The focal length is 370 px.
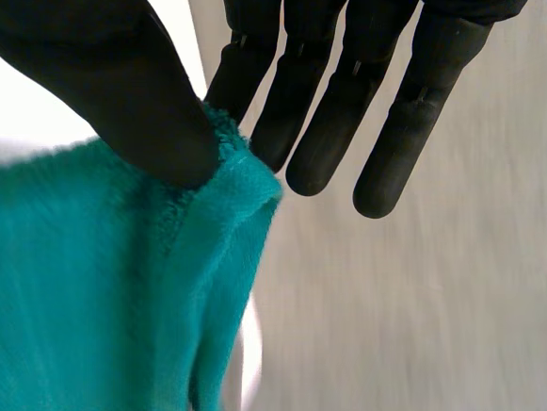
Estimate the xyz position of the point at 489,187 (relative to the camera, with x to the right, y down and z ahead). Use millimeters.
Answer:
(327, -28, 572)

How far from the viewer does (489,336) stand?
59.7 cm

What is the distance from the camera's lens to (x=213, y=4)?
0.64 m

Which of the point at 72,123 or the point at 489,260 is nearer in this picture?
the point at 72,123

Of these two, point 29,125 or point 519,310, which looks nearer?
point 29,125

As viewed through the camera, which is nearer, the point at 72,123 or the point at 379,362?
the point at 72,123

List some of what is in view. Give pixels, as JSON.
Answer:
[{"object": "towel", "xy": [85, 293]}]

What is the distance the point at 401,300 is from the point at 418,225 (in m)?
0.13

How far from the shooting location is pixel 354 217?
2.046 ft

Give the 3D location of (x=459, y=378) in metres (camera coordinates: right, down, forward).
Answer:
(0.306, 0.284, 0.615)

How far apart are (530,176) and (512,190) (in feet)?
0.10

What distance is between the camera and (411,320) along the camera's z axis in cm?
62.2

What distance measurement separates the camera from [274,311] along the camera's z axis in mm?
677

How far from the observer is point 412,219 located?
602mm

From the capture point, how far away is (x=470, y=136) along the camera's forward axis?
569mm

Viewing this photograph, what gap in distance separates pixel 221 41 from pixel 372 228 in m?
0.41

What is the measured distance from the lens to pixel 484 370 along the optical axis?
0.60 meters

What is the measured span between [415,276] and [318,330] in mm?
191
